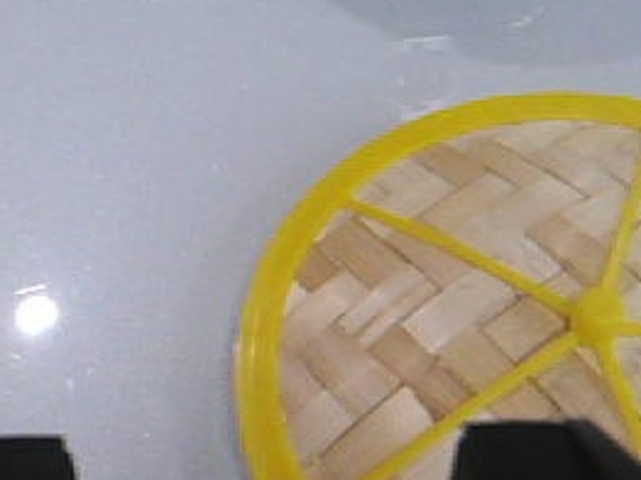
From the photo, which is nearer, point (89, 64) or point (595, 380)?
point (595, 380)

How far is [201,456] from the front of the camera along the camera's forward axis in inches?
15.55

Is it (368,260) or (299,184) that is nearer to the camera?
(368,260)

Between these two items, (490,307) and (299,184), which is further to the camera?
(299,184)

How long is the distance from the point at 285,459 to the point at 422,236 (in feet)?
0.29

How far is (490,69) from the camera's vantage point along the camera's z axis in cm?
48.1

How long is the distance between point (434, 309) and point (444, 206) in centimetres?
4.2

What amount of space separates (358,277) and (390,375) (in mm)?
38

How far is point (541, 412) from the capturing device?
364 mm

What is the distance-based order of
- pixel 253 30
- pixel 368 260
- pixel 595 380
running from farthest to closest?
pixel 253 30 > pixel 368 260 > pixel 595 380

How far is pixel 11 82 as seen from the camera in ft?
1.58

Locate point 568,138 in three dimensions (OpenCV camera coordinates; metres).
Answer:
(0.087, -0.036, 0.432)

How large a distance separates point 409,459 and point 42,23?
0.25 metres

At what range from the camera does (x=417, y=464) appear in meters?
0.36

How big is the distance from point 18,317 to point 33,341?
1.2 cm

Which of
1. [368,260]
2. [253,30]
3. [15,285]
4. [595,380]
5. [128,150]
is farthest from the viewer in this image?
[253,30]

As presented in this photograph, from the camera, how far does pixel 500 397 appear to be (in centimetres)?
36.5

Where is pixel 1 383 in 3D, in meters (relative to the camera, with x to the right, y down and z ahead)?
(-0.109, 0.049, 0.408)

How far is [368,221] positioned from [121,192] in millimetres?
100

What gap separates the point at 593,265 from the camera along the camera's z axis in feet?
1.27

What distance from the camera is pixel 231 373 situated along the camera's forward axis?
1.349 ft

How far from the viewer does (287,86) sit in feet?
1.57

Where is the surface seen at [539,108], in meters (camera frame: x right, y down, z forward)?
(0.079, -0.048, 0.444)
